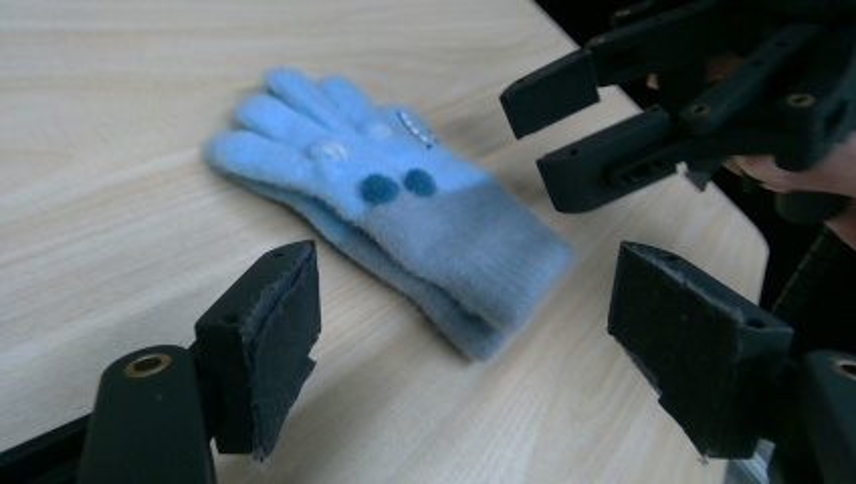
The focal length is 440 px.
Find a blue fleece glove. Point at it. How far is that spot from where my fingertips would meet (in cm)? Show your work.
Where the fingertips would meet: pixel (465, 271), depth ≈ 11.4 cm
Blue fleece glove: pixel (344, 156), depth ≈ 15.2 cm
Forward = object depth − fingertip depth = 15.2 − 11.4 = 3.8 cm
Right of the fingertips ≈ -3.9 cm
Down from the fingertips ≈ -3.7 cm
Total distance = √(forward² + right² + down²) = √(3.8² + (-3.9)² + (-3.7)²) = 6.6 cm
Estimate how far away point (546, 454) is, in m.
0.152
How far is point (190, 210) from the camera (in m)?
0.138
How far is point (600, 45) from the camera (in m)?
0.179
